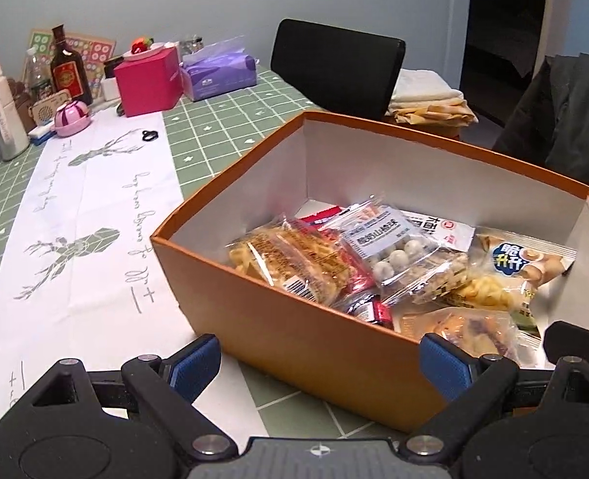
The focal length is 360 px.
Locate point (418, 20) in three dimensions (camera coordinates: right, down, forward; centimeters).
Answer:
(43.0, -79.5, 108.8)

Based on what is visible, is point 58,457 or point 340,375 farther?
point 340,375

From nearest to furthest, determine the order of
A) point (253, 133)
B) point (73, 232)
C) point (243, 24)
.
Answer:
point (73, 232), point (253, 133), point (243, 24)

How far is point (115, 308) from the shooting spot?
322 millimetres

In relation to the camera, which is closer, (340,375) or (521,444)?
(521,444)

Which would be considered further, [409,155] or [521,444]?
[409,155]

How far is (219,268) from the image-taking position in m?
0.194

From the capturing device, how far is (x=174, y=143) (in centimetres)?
56.8

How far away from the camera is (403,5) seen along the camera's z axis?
1.032 metres

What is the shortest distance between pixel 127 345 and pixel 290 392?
15.1 cm

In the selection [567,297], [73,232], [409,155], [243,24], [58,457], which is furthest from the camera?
[243,24]

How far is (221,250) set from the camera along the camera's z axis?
29.2cm

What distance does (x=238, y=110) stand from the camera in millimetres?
650

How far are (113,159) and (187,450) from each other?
0.601 m

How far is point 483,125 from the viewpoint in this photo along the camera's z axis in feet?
7.205

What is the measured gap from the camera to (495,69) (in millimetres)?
2631

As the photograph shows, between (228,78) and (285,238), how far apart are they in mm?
573

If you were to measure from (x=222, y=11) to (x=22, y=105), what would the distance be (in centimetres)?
60.2

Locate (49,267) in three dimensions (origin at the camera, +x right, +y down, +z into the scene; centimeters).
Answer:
(-30.0, 3.1, 37.2)

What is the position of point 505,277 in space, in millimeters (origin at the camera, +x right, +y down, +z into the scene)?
(171, 31, 261)

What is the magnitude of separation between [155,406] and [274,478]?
0.035m

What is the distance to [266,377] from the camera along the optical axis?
0.865 feet

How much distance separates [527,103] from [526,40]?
1.991 m
